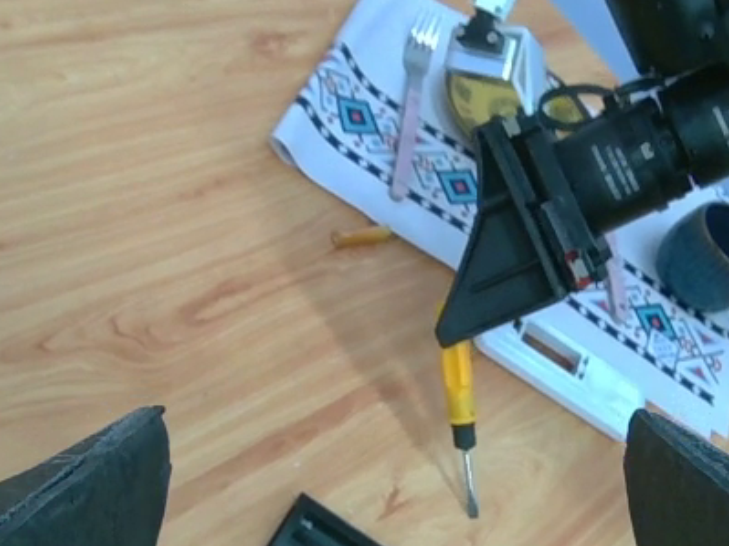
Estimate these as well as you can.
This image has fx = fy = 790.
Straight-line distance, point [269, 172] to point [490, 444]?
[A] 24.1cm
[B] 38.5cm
A
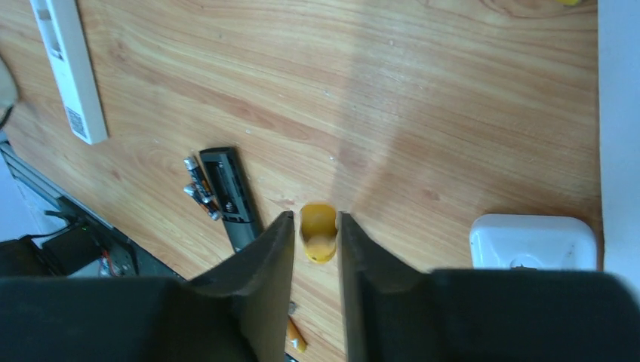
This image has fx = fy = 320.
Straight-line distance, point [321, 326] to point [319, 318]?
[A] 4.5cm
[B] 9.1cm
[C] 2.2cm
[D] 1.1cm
D
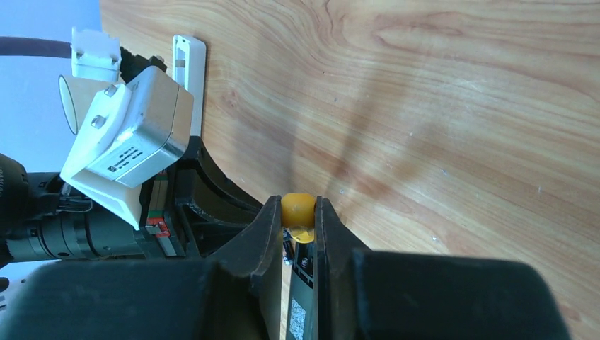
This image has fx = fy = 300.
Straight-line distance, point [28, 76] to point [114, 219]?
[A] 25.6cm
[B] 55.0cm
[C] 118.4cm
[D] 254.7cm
B
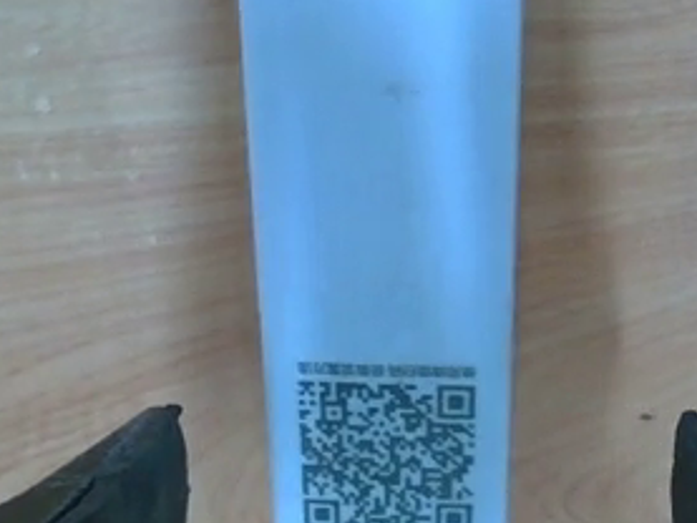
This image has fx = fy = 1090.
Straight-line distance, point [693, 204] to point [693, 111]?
1.4cm
